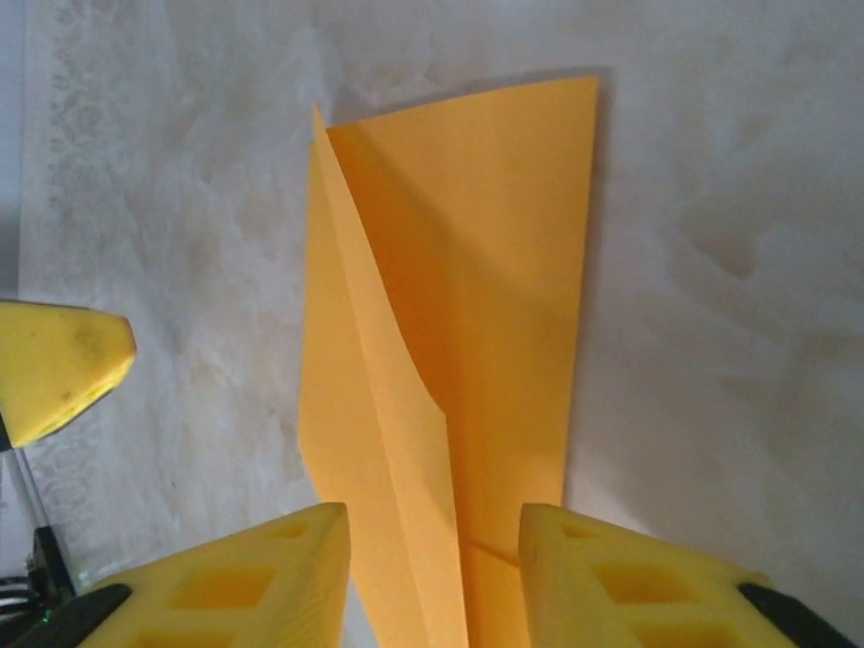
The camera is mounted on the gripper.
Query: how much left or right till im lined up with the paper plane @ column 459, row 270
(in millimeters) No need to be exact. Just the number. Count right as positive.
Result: 6
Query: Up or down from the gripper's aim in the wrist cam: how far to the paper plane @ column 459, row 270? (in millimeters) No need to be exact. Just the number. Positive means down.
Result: -32
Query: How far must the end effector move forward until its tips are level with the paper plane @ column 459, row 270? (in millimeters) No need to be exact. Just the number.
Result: 46
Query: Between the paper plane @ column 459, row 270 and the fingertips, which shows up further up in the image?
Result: the paper plane @ column 459, row 270
